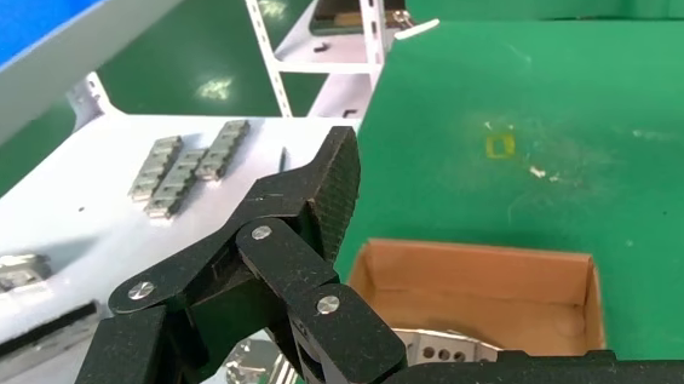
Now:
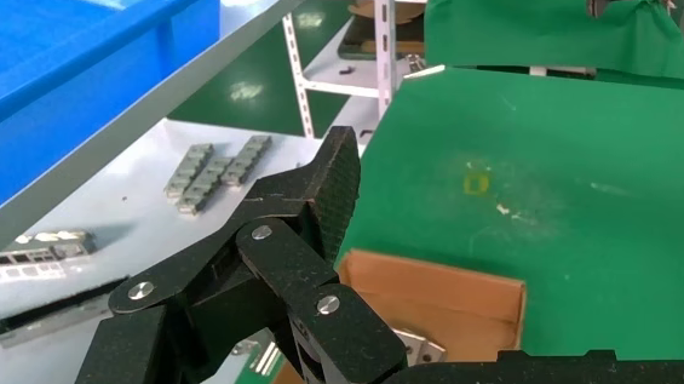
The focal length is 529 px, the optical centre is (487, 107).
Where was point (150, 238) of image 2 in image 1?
[118, 251]
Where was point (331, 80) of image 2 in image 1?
[306, 59]
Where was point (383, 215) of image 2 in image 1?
[397, 193]
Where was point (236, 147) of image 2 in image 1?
[209, 136]
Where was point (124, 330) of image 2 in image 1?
on the gripper
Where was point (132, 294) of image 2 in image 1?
on the gripper
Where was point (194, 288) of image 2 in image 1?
on the gripper
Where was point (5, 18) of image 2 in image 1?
out of view
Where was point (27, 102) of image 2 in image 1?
out of view
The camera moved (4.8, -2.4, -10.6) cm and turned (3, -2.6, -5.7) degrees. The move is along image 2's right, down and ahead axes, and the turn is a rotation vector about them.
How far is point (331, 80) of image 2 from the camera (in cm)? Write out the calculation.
Same point in image 1: (306, 59)
Lens distortion: small
Corrected for the turn = (306, 59) rotated by (-3, 2.6, 5.7) degrees = (337, 71)
Parallax in y = 71 - 80 = -9 px, too small to triangulate
Depth ≈ 164.7 cm
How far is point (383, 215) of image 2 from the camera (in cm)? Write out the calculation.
Same point in image 1: (397, 193)
Lens distortion: small
Corrected for the turn = (397, 193) rotated by (-3, 2.6, 5.7) degrees = (411, 213)
Parallax in x = 411 - 383 = 28 px
Pixels from centre = 411 - 487 = -76 px
Depth = (focal length * move right - pixels from centre * move ahead) / parallax = (529 * 4.8 - (-76) * (-10.6)) / 28 = (2539.2 - 805.6) / 28 = 1733.6 / 28 = 61.9 cm
